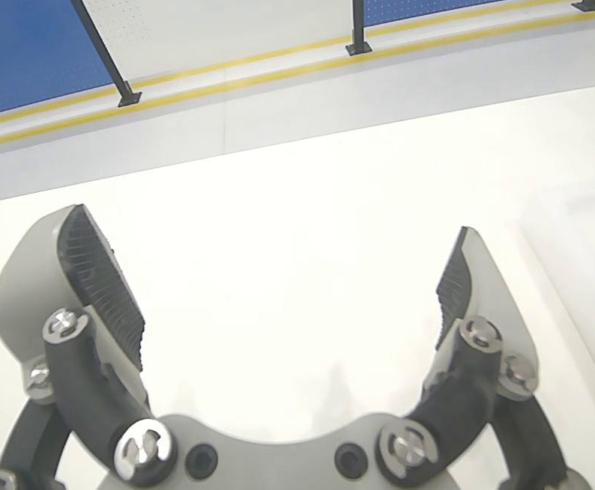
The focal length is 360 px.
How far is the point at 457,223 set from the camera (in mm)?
328

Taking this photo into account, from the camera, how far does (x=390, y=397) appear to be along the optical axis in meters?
0.257

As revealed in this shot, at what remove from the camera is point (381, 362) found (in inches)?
10.62

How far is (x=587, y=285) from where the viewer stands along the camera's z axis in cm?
24.8

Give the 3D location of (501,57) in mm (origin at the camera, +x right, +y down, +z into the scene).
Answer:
(1011, -917, 1702)

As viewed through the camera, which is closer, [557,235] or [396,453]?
[396,453]

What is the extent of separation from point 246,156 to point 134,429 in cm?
36.4

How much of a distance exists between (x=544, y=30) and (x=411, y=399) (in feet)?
7.659

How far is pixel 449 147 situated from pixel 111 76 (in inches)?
80.99

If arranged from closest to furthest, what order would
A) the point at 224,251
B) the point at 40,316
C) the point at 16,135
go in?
the point at 40,316, the point at 224,251, the point at 16,135

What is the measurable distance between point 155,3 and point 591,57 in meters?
2.137

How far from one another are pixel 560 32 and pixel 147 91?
7.429ft

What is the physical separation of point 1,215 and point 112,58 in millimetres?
1826

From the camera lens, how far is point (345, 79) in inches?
69.14

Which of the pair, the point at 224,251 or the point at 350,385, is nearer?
the point at 350,385

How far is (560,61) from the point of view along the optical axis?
5.355 ft

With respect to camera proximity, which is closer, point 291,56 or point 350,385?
point 350,385

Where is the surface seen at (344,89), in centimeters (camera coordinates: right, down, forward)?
(23.5, -76.6, 171.4)

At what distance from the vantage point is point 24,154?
1771 millimetres

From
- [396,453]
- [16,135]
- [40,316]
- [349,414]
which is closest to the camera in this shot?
[396,453]

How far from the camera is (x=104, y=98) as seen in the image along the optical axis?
1943mm

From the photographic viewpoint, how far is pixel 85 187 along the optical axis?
0.400 m

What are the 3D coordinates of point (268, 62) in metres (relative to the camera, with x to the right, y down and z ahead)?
(-0.159, -1.034, 1.925)
